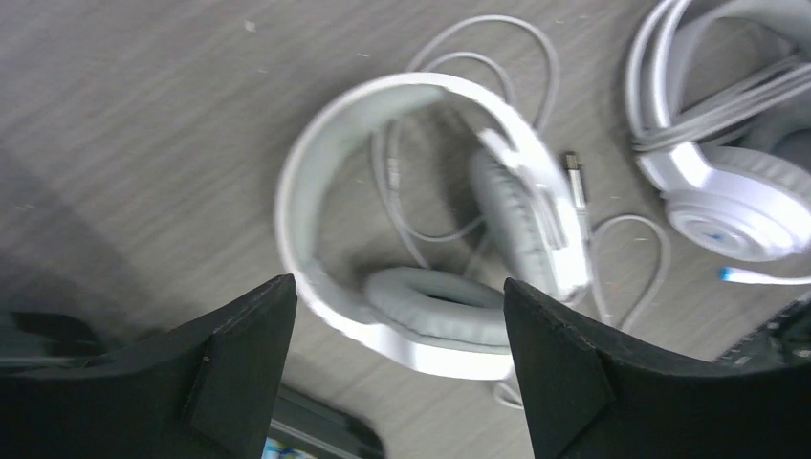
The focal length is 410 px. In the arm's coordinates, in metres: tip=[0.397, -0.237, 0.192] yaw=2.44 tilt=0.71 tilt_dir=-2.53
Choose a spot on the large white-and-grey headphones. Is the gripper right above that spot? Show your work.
Large white-and-grey headphones: pixel (735, 188)
Going straight down, the gripper lands at: (352, 213)
Offset right in the picture ≈ 0.261 m
Offset up in the picture ≈ 0.021 m
Picture right, in the arm's axes = (cos(yaw), sin(yaw)) = (cos(2.44), sin(2.44)) = (-0.764, 0.645)
Picture up, in the arm's axes = (-sin(yaw), cos(yaw)) = (-0.645, -0.764)
Move = offset right · picture right + offset up · picture up = 0.261 · (-0.764, 0.645) + 0.021 · (-0.645, -0.764) = (-0.213, 0.152) m
Target = tip + move = (0.397, -0.237) + (-0.213, 0.152) = (0.184, -0.085) m
Length of the move = √((-0.213)² + 0.152²) = 0.262 m
Lined up (within 0.02 m)? 0.262 ≥ 0.02, so no
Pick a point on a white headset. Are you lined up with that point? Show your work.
White headset: pixel (424, 316)
Going straight down, the gripper lands at: (352, 213)
Offset right in the picture ≈ 0.035 m
Offset up in the picture ≈ -0.052 m
Picture right, in the arm's axes = (cos(yaw), sin(yaw)) = (cos(2.44), sin(2.44)) = (-0.764, 0.645)
Picture up, in the arm's axes = (-sin(yaw), cos(yaw)) = (-0.645, -0.764)
Move = offset right · picture right + offset up · picture up = 0.035 · (-0.764, 0.645) + (-0.052) · (-0.645, -0.764) = (0.007, 0.062) m
Target = tip + move = (0.397, -0.237) + (0.007, 0.062) = (0.404, -0.175) m
Length of the move = √(0.007² + 0.062²) = 0.062 m
Lined up (within 0.02 m)? 0.062 ≥ 0.02, so no
